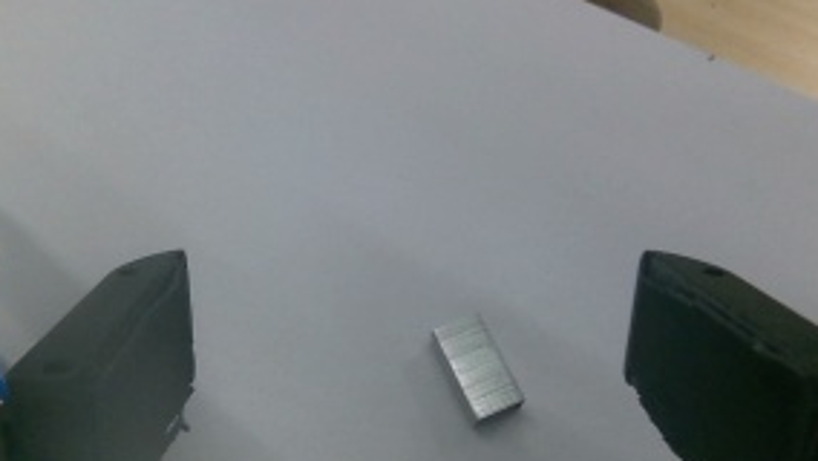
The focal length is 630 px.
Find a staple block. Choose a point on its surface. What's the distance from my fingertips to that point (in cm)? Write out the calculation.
Where the fingertips would meet: pixel (402, 283), depth ≈ 11.2 cm
Staple block: pixel (476, 367), depth ≈ 14.9 cm
Forward = object depth − fingertip depth = 14.9 − 11.2 = 3.7 cm
Right of the fingertips ≈ 2.1 cm
Down from the fingertips ≈ 2.2 cm
Total distance = √(forward² + right² + down²) = √(3.7² + 2.1² + 2.2²) = 4.8 cm
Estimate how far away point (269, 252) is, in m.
0.174
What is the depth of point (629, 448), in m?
0.141
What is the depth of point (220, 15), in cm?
22.1
